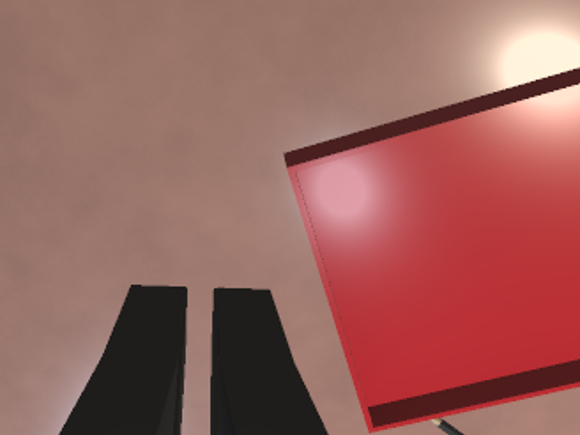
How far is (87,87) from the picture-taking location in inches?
13.01

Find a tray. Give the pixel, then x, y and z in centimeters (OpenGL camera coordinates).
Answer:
(501, 243), at (12.4, -1.3, -40.0)

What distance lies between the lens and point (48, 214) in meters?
0.365

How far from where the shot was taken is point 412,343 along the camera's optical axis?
1.412 ft

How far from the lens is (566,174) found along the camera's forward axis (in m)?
0.381

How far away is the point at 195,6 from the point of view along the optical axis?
0.316 metres

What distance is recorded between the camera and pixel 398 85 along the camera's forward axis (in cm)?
34.9
